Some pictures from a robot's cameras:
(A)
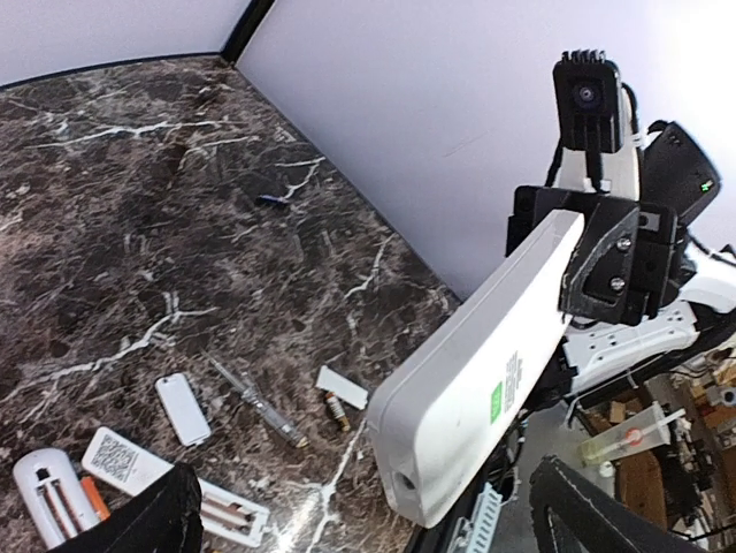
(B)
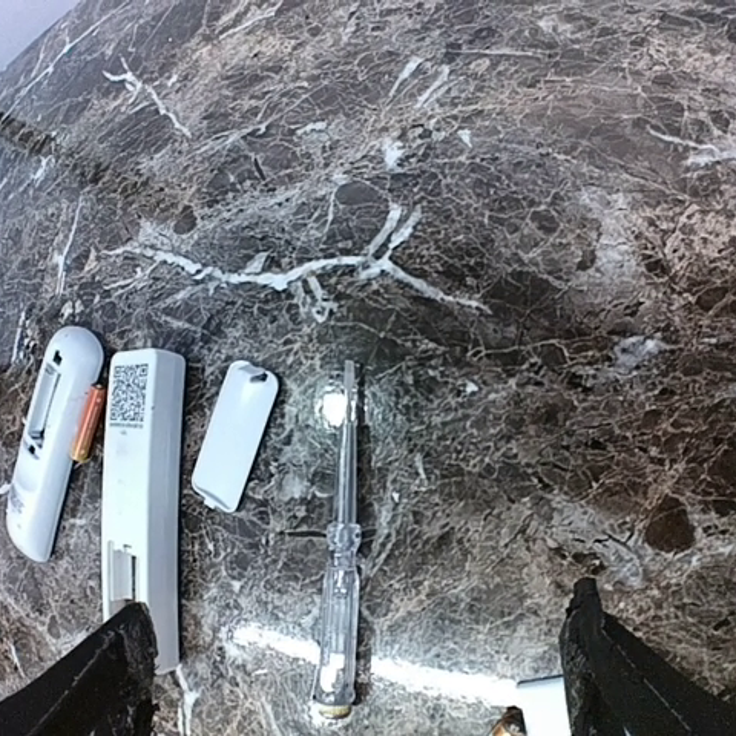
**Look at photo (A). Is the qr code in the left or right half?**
left

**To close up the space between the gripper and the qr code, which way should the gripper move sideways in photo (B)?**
left

